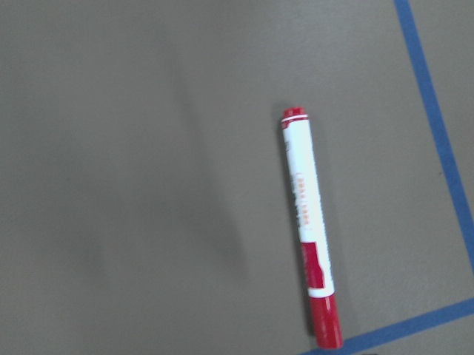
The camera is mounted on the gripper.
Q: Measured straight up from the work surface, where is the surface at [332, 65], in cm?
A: 0.0
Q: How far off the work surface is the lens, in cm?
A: 19.6
